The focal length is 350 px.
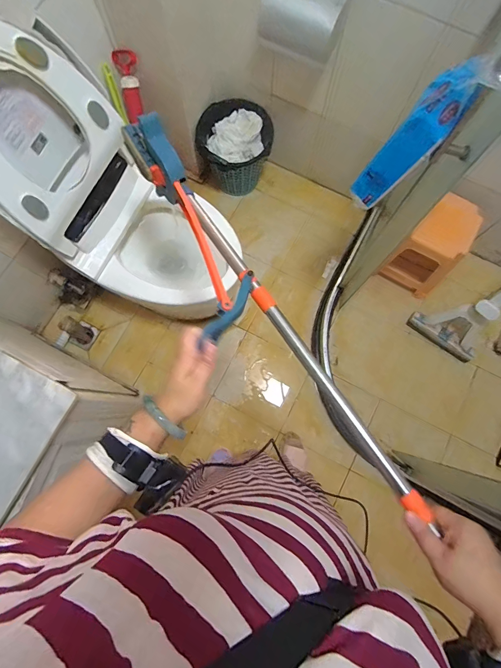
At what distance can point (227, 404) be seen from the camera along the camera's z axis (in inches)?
56.31

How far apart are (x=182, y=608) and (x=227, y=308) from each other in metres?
0.354

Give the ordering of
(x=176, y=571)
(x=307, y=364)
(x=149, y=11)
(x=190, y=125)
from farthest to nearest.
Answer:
1. (x=190, y=125)
2. (x=149, y=11)
3. (x=307, y=364)
4. (x=176, y=571)

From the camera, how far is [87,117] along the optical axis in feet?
2.931

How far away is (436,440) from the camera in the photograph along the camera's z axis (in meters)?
1.432

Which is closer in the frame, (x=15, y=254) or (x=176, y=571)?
(x=176, y=571)

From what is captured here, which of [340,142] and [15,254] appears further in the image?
[340,142]

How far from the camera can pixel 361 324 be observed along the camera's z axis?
1.489 m

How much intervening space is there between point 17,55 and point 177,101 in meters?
0.644

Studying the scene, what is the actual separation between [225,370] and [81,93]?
39.80 inches

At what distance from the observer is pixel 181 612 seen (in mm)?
256

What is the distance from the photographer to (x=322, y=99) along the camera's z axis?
121.0 cm

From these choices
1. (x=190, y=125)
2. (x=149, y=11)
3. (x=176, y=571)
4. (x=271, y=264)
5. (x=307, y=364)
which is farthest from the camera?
(x=271, y=264)

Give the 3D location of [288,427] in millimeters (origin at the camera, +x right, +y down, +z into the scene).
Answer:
(152, 369, 1399)

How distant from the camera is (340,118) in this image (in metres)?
1.243

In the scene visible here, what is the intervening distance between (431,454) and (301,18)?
1538 mm

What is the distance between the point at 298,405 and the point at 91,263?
90.6cm

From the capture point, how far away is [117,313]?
1.482 meters

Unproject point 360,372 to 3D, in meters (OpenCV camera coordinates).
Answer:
(0.457, 0.159, 1.464)

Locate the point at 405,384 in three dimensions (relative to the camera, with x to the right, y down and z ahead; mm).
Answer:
(629, 203, 1431)

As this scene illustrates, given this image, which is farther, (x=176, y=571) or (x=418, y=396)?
(x=418, y=396)

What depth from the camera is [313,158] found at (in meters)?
1.425

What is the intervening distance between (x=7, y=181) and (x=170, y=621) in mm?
906
